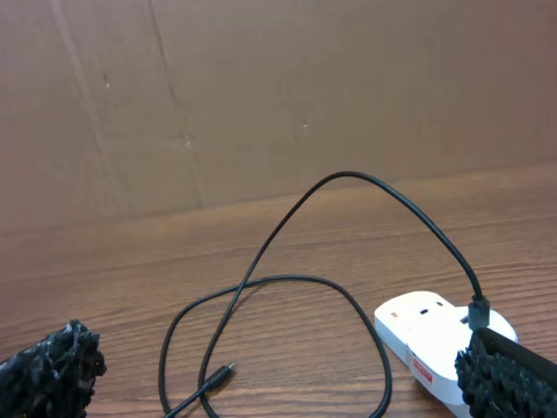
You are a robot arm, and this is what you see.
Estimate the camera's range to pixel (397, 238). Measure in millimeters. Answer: 465 mm
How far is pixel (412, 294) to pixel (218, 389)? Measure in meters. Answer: 0.185 m
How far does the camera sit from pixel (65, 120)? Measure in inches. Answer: 23.8 in
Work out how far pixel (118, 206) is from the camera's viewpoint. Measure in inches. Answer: 26.2 in
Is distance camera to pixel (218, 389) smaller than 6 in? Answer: no
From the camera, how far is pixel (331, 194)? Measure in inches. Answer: 24.2 in
